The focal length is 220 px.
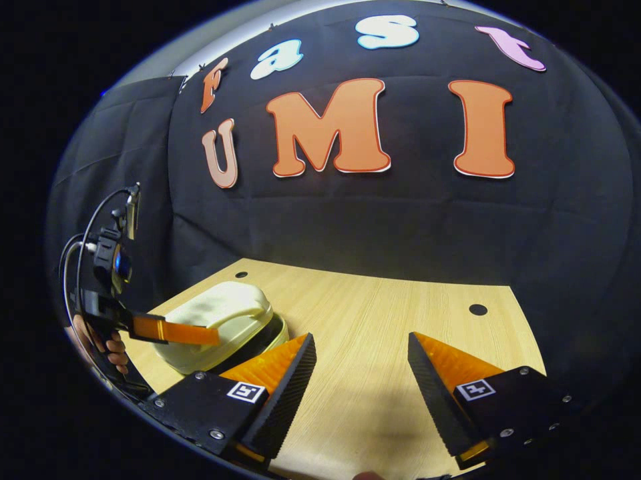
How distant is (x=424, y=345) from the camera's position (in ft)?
0.362

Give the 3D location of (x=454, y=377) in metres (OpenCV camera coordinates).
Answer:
(0.062, 0.078, 0.069)

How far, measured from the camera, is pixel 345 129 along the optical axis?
48.9 cm

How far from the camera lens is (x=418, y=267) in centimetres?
57.4

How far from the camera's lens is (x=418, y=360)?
106 millimetres

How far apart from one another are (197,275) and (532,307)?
1481 mm

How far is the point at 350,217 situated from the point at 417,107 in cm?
38.9

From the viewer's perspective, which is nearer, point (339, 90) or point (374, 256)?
point (339, 90)

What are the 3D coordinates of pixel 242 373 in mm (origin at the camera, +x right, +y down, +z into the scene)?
(-47, 80, 90)

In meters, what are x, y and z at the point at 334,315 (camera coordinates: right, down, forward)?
(0.032, 0.218, 0.520)

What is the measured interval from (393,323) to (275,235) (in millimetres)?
529

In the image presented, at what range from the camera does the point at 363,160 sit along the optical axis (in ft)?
1.667

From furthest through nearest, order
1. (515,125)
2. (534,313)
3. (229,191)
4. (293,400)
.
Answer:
(229,191) → (534,313) → (515,125) → (293,400)

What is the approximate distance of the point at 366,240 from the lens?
61.7 centimetres

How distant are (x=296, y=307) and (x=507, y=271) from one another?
0.627m

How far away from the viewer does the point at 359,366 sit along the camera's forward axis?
346 millimetres

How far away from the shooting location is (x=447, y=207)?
46.0 cm

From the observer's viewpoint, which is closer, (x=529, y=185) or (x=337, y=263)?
(x=529, y=185)

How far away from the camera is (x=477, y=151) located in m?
0.359

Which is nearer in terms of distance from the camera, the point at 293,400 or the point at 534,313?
the point at 293,400

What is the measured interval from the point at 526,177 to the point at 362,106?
0.459m

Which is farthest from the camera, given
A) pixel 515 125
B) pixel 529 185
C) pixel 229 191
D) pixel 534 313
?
pixel 229 191

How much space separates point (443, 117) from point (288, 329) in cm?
69.4
